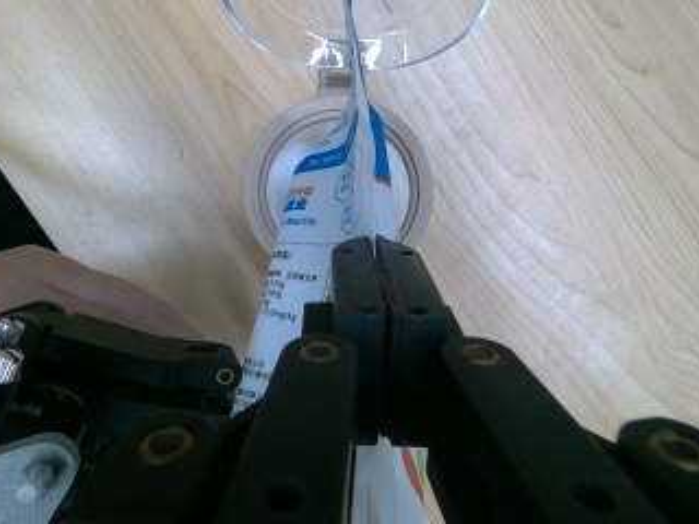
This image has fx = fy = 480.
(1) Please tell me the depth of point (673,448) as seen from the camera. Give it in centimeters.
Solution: 5.9
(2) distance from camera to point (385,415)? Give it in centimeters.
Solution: 8.6
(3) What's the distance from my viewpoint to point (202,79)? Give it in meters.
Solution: 0.277
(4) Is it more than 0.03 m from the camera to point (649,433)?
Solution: Yes.
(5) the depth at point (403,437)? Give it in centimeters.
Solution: 8.6
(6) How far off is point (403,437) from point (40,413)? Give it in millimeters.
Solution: 104
